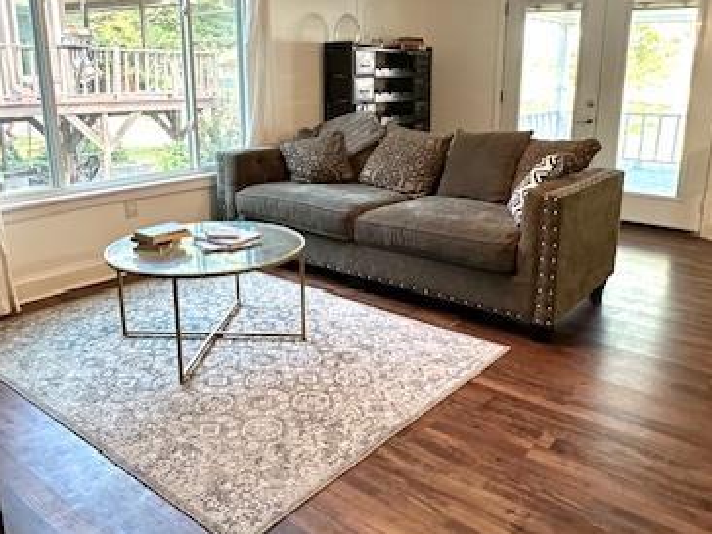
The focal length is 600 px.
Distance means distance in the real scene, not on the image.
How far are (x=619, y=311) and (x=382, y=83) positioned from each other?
306 cm

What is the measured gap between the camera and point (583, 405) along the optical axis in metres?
2.42

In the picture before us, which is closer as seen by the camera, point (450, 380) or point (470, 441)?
point (470, 441)

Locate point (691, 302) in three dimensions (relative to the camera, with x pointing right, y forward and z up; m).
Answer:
(1.96, 3.44, -0.20)

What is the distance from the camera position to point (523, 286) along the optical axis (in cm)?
292

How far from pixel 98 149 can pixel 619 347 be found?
10.9ft

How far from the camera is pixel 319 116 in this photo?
5.16 meters

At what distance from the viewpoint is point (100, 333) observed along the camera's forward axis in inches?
122

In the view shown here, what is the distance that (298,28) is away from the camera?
479cm

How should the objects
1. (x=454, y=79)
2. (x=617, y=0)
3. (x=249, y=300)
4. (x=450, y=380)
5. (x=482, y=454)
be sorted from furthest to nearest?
(x=454, y=79), (x=617, y=0), (x=249, y=300), (x=450, y=380), (x=482, y=454)

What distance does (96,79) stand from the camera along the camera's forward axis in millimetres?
3800

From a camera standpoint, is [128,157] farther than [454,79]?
No

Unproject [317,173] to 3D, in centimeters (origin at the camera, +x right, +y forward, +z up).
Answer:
(-26, 417, 66)

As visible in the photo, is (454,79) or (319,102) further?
(454,79)

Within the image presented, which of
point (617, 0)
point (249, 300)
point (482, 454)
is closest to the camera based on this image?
point (482, 454)

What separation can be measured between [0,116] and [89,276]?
3.46 ft

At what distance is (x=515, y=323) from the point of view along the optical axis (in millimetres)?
3208

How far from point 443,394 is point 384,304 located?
1.02 meters

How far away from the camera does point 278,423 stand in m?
2.32

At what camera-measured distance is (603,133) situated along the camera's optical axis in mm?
5199

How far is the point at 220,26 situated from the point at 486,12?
2738 mm

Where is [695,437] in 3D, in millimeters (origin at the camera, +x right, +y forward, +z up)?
(1245, 2202, -615)

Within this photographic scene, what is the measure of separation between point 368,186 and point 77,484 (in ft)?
8.39
